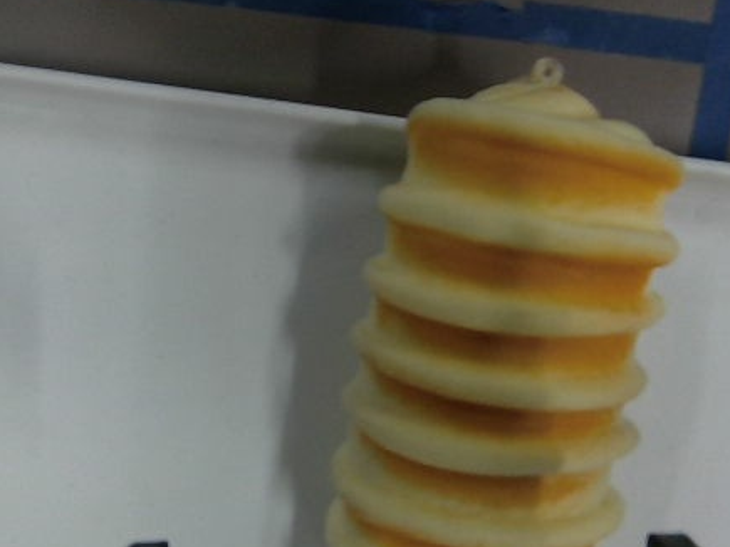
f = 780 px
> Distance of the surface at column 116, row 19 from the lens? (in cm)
19.1 cm
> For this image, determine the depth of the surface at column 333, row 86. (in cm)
19.4 cm
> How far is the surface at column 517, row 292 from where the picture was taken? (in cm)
15.4 cm
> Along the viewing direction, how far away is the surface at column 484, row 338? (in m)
0.157 m
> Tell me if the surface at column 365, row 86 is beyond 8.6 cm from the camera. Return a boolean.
True
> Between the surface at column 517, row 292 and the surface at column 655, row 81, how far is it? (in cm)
7.8 cm
